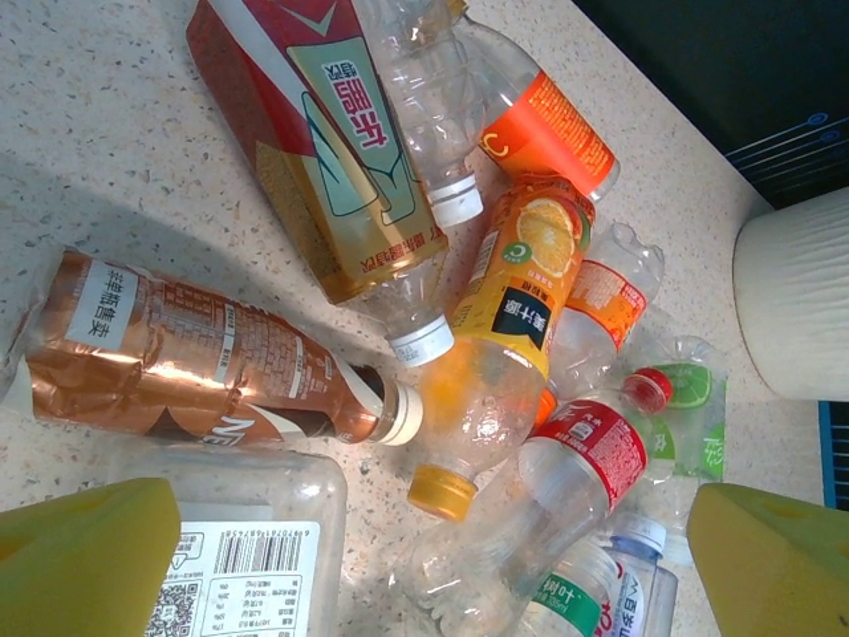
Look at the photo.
Prompt: Viewing the camera frame through a mirror by mistake, on which side of the gripper would the pale printed label @ (108, 297) seem to be, left or right?
Response: right

Prompt: Would a robot be mistaken if it reported that the pale printed label @ (108, 297) appears right of the yellow cap @ (441, 491) in the camera image?
Response: yes

Prompt: If I tell someone standing where the camera is to look left of the white barcode label @ (240, 576) to find the yellow cap @ (441, 491), is that correct advice?
Response: no

Prompt: If this photo were rotated 90 degrees counterclockwise, would the white barcode label @ (240, 576) end up nearer the top or bottom?
Response: bottom

